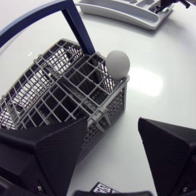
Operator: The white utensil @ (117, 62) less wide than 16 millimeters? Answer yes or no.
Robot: no
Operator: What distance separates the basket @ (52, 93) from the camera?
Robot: about 148 millimeters
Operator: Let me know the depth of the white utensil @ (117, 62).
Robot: about 128 millimeters
